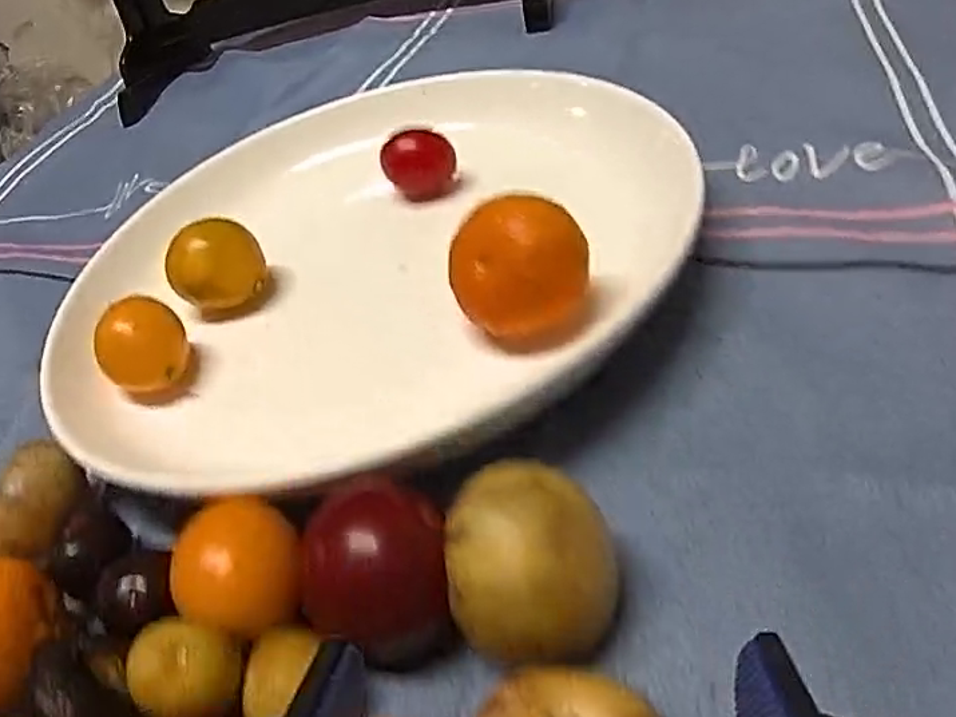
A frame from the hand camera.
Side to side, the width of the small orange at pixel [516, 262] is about 1.7in.
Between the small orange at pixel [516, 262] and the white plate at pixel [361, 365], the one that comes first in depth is the small orange.
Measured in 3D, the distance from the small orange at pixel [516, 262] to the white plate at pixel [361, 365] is 2.7in.
